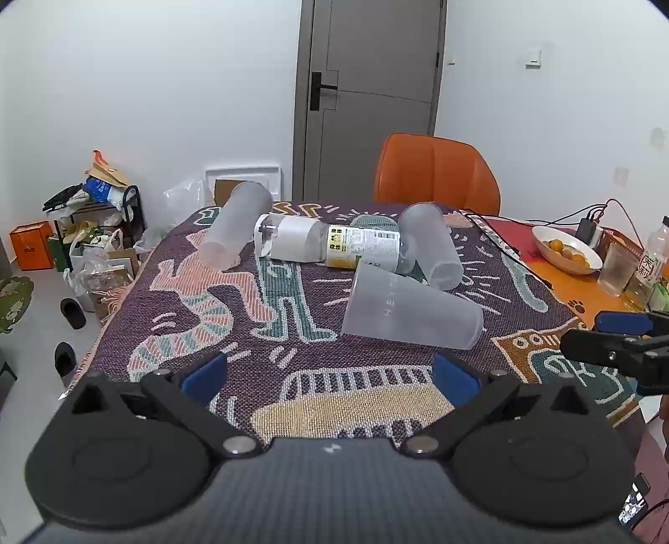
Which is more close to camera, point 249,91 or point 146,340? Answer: Point 146,340
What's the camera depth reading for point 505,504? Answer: 37 mm
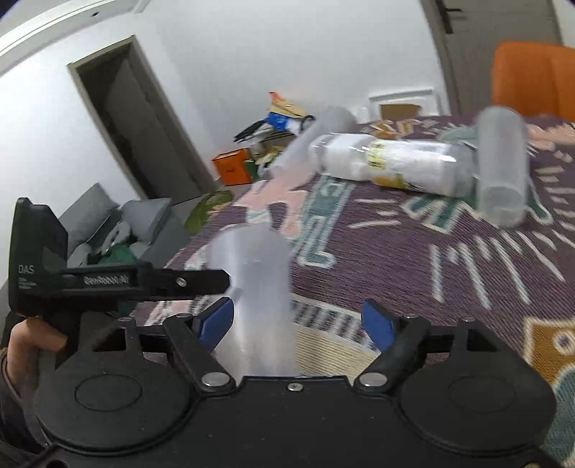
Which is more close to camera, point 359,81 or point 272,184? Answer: Point 272,184
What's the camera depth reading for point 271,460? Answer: 34 mm
